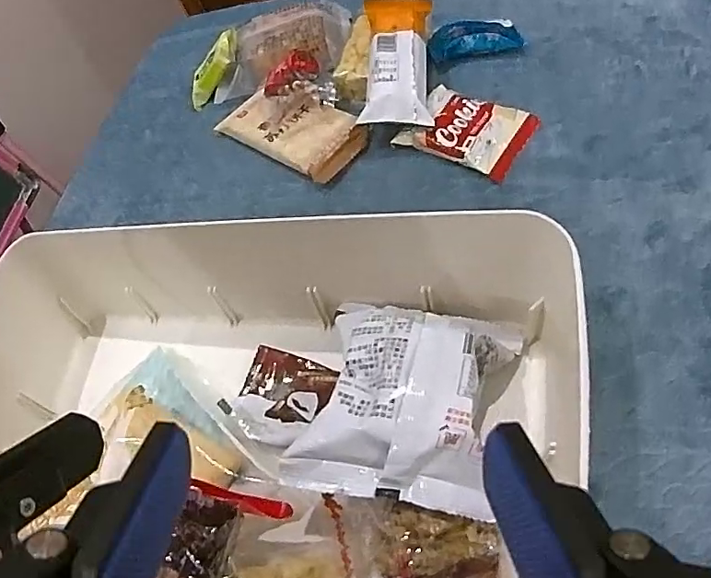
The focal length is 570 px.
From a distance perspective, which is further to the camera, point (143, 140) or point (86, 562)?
point (143, 140)

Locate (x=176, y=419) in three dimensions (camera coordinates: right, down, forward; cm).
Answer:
(-9.3, 6.8, 27.9)

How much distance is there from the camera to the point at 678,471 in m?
0.23

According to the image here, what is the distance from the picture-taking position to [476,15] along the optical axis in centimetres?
45.4

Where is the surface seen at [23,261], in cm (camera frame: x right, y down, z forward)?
(-20.1, -1.6, 29.9)

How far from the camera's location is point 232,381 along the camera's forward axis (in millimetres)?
310

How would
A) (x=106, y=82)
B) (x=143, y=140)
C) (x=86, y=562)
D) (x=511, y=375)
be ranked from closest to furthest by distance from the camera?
(x=86, y=562) < (x=511, y=375) < (x=143, y=140) < (x=106, y=82)

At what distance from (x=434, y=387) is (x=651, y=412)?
0.12 m

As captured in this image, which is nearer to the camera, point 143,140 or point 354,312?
point 354,312

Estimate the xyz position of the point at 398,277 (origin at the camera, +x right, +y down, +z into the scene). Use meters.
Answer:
(0.021, -0.005, 0.270)

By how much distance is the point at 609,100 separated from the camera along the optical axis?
0.36 meters

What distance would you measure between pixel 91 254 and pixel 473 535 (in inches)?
9.81

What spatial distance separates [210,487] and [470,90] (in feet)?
1.07

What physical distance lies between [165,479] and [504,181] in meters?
0.29

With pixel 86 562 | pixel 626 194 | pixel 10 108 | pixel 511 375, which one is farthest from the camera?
pixel 10 108

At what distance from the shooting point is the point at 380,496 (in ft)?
0.69

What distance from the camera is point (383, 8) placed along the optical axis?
39.3cm

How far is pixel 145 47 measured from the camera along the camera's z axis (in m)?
1.40

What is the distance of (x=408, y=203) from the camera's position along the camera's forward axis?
13.81 inches

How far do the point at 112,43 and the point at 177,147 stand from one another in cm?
107.8

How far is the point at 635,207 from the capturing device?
309 millimetres

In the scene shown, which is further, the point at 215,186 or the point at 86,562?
the point at 215,186

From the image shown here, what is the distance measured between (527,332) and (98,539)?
0.24 m
